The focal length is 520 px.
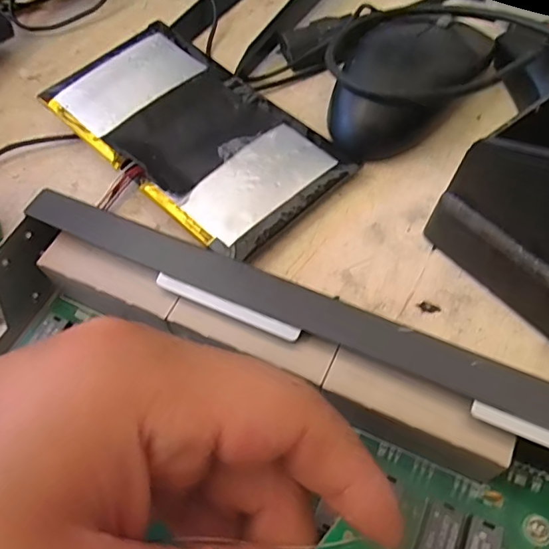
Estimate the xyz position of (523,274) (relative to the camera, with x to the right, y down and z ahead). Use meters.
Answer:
(0.095, 0.000, 0.197)

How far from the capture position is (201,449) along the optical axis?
4.02 inches

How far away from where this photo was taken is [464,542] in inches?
6.14

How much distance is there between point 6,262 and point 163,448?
5.24 inches

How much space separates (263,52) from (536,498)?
25.6 centimetres

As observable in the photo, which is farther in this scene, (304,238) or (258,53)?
(258,53)

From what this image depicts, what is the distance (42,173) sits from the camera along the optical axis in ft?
0.868

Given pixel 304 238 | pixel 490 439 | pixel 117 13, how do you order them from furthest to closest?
pixel 117 13
pixel 304 238
pixel 490 439

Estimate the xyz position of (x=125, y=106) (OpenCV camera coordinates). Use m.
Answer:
(-0.075, -0.085, 0.260)

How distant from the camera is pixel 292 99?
283mm

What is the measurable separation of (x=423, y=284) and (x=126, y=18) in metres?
0.259

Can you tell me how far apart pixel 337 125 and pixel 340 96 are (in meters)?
0.015

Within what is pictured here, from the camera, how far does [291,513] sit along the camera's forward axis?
12.4 centimetres

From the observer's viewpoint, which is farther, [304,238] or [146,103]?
[146,103]

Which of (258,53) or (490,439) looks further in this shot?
(258,53)

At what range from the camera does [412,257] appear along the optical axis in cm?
23.0

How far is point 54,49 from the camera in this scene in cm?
31.7

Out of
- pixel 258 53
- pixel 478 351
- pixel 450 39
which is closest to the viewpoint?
pixel 478 351

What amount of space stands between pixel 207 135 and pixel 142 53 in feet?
0.212

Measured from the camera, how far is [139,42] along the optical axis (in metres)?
0.283

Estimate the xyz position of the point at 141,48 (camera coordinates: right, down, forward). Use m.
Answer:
(-0.072, -0.123, 0.280)

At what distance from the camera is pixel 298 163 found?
0.244 m

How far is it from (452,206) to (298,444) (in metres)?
0.136
